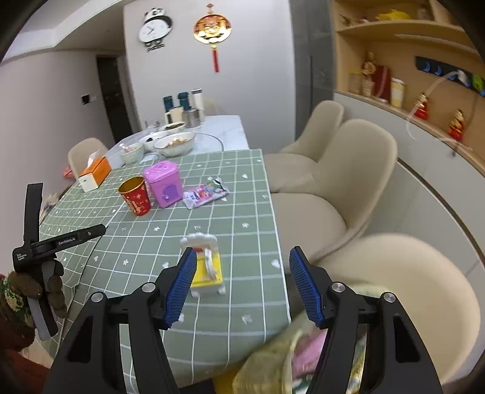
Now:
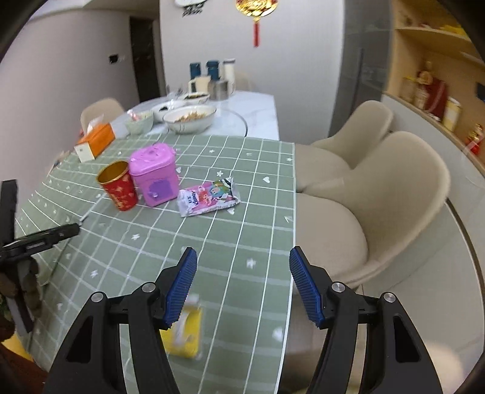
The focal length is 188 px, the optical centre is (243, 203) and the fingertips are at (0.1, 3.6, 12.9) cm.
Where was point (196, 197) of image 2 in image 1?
[197, 195]
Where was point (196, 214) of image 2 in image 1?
[200, 205]
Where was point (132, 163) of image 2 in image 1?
[147, 175]
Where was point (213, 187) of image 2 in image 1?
[208, 186]
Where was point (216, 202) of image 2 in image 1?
[212, 195]
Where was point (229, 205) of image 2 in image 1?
[222, 195]
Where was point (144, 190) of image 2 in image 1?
[158, 194]
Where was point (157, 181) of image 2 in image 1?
[168, 186]
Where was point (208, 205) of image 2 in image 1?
[207, 198]
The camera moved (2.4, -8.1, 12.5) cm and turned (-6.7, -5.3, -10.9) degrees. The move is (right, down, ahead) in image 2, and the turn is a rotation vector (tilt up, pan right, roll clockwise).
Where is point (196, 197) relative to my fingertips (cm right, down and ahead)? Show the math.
Same point in image 1: (197, 195)
Lens distortion: small
Without the rotation = (197, 195) rotated by (6.7, 5.3, 10.9) degrees = (219, 166)
Shift in y = 166 - 197 = -31 px
Pixels from centre = 166 - 203 = -37 px
Depth = (focal length * move down - pixels from centre * move ahead) / shift = (188 * (-8.1) - (-37) * 12.5) / (-31) = (-1522.8 - (-462.5)) / (-31) = -1060.3 / (-31) = 34.2 cm
Right of the camera ≈ -8.7 cm
Down from the camera ≈ -1.1 cm
Offset = (right, down, depth) - fingertips = (-8.7, -1.1, 34.2) - (0.1, 3.6, 12.9) = (-8.8, -4.7, 21.3) cm
Would closing now pinch that exact spot? no
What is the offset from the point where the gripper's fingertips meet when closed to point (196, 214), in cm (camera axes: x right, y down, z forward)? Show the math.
Same point in image 1: (200, 205)
Lens distortion: small
Without the rotation = (200, 205) rotated by (6.7, 5.3, 10.9) degrees = (220, 177)
Shift in y = 177 - 214 = -37 px
Pixels from centre = 177 - 203 = -26 px
Depth = (focal length * move down - pixels from centre * move ahead) / shift = (188 * (-8.1) - (-26) * 12.5) / (-37) = (-1522.8 - (-325)) / (-37) = -1197.8 / (-37) = 32.4 cm
Right of the camera = (x - centre x) * depth / focal length = (196 - 243) * 32.4 / 188 = -8.1 cm
Down from the camera = (y - centre y) * depth / focal length = (214 - 203) * 32.4 / 188 = 1.9 cm
Offset = (right, down, depth) - fingertips = (-8.1, 1.9, 32.4) - (0.1, 3.6, 12.9) = (-8.2, -1.7, 19.5) cm
Would closing now pinch that exact spot? no
